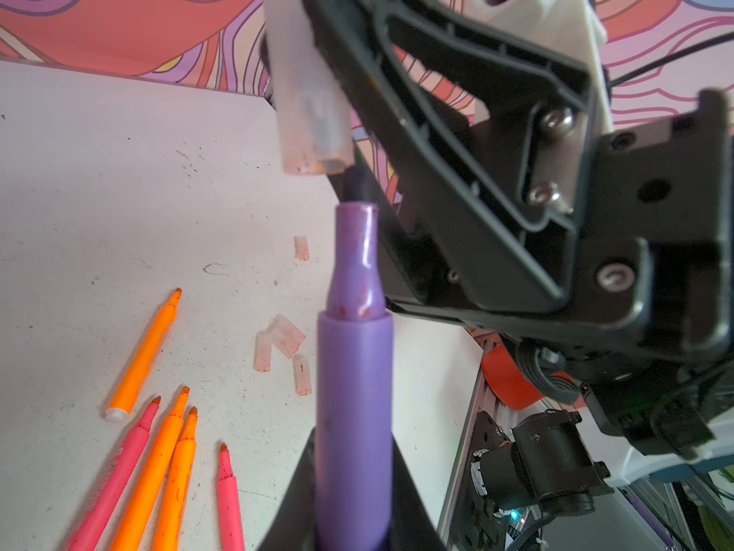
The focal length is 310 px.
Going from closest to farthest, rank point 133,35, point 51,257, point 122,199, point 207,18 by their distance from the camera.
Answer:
point 51,257, point 122,199, point 133,35, point 207,18

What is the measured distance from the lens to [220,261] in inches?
14.39

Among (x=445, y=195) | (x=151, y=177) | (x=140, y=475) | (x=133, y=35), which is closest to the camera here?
(x=445, y=195)

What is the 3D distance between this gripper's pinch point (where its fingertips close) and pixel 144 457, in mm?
221

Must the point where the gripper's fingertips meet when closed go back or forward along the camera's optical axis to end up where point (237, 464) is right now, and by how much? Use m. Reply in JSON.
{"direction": "forward", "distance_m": 0.166}

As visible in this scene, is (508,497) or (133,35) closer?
(508,497)

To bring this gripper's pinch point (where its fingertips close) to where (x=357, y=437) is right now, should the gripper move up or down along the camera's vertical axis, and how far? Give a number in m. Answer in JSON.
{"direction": "up", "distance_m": 0.022}

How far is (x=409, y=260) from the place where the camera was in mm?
97

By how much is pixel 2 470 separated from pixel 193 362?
126mm

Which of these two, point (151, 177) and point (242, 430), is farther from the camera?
point (151, 177)

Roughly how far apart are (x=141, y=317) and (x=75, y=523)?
0.472 feet

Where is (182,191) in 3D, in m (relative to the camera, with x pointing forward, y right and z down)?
(0.388, -0.243, -0.103)

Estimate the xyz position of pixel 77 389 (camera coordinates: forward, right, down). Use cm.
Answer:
(22.0, -21.9, 8.0)

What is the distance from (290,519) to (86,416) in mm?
251

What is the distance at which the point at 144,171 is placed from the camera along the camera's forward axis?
36.8 centimetres

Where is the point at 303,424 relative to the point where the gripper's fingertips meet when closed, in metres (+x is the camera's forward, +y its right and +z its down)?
(0.223, -0.061, 0.095)

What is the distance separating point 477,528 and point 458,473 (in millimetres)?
54

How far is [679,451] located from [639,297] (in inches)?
6.53

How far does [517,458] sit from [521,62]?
40.2cm

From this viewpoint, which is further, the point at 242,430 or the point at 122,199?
the point at 122,199

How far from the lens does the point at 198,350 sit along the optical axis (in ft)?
0.96

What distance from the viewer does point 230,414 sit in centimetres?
27.9

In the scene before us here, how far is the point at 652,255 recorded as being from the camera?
7.5 cm

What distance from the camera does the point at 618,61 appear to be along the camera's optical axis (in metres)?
0.46

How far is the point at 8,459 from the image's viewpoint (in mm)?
182

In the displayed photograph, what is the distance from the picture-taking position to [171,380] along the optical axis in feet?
0.86

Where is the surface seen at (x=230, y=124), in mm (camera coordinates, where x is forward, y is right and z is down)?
(544, -250, -257)
